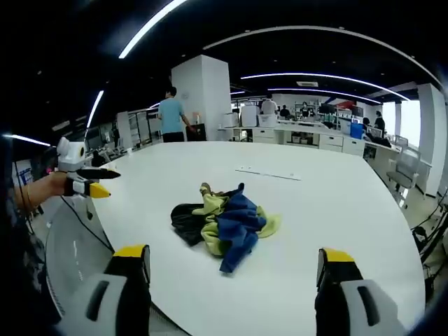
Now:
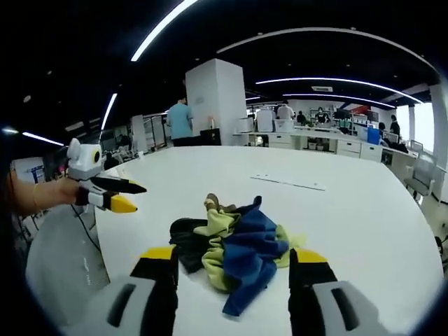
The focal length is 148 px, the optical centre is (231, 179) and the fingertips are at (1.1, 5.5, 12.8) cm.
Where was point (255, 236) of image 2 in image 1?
[240, 212]
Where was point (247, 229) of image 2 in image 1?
[234, 207]
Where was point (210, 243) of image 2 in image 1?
[206, 220]
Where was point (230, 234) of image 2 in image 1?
[221, 212]
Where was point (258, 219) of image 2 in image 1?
[242, 200]
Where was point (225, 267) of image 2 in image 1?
[220, 236]
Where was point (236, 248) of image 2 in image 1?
[226, 222]
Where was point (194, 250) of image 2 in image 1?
[195, 227]
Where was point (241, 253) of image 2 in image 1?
[230, 225]
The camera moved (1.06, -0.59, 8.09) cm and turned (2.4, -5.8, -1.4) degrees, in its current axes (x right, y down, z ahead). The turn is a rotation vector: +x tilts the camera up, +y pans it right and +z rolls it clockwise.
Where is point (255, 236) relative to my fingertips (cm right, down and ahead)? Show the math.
Same point in image 1: (240, 212)
Lens distortion: too large to triangulate
Depth by eye ≈ 21.9 cm
Right of the camera ≈ 3.8 cm
Down from the camera ≈ 8.9 cm
From the fingertips = (right, down, depth) - fingertips = (3.8, 8.9, 21.9) - (1.1, 5.5, 12.8) = (2.7, 3.4, 9.1) cm
Would closing now pinch that exact spot? no
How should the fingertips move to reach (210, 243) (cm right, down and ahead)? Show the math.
Same point in image 1: (206, 220)
Lens distortion: too large to triangulate
Depth by eye ≈ 22.7 cm
Right of the camera ≈ -3.4 cm
Down from the camera ≈ 10.6 cm
From the fingertips = (right, down, depth) - fingertips = (-3.4, 10.6, 22.7) - (1.1, 5.5, 12.8) = (-4.5, 5.1, 9.9) cm
Would closing now pinch that exact spot? no
